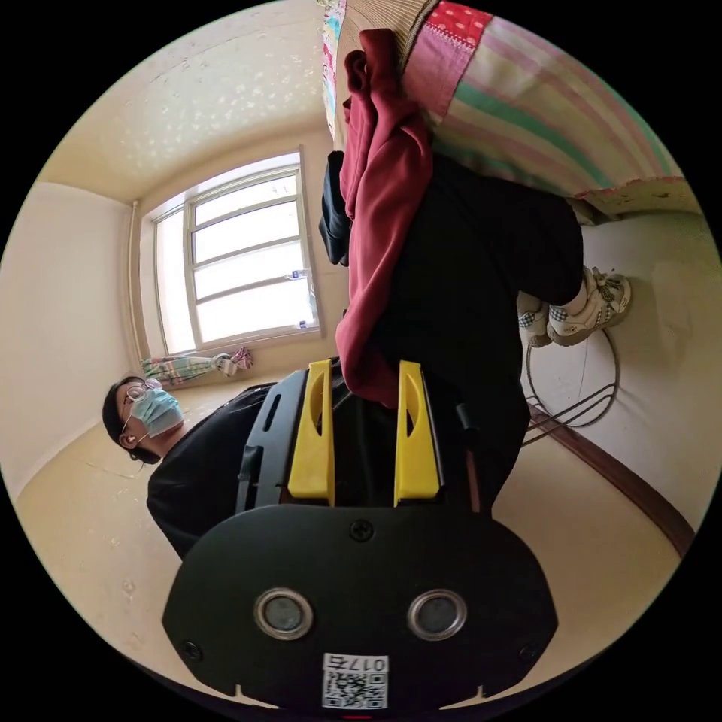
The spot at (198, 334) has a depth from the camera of 219 centimetres.
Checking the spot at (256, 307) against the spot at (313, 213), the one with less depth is the spot at (313, 213).
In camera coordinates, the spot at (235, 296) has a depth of 212 centimetres.
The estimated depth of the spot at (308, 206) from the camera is 176 centimetres.
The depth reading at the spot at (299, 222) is 191 centimetres.
